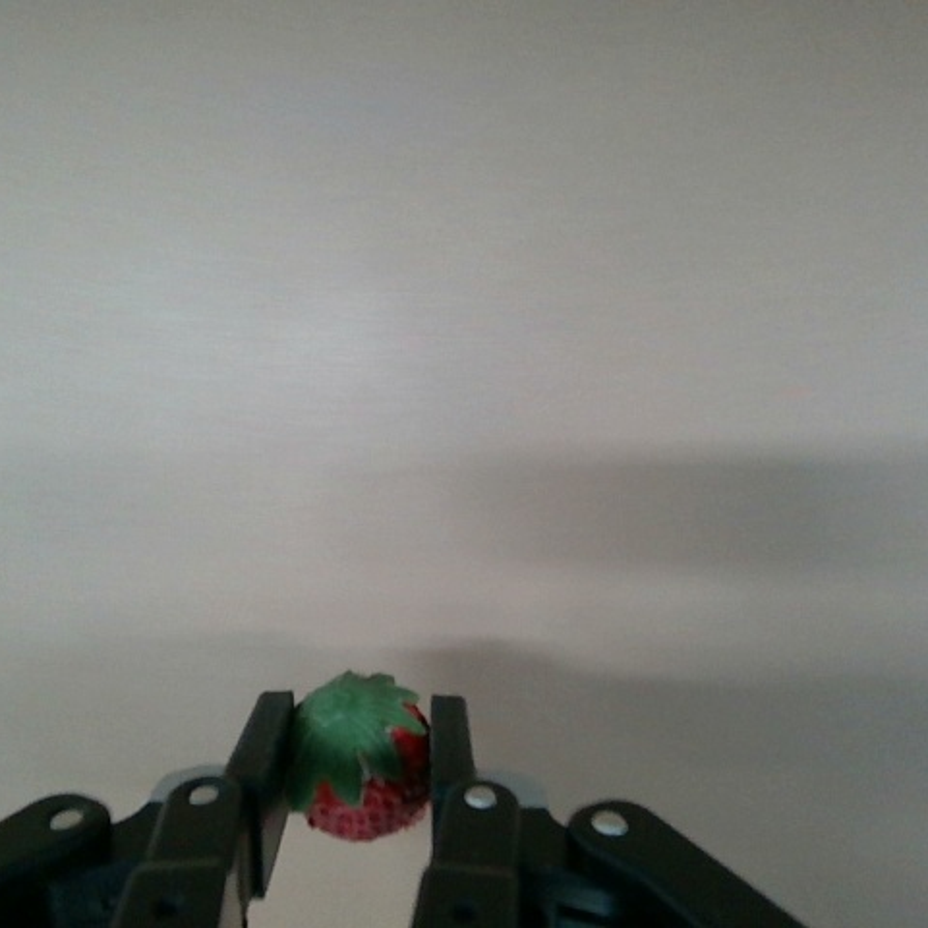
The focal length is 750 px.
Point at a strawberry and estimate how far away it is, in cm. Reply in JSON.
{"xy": [360, 758], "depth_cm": 13.6}
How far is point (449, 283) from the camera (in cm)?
19.8
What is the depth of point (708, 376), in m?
0.190
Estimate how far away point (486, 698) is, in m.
0.206
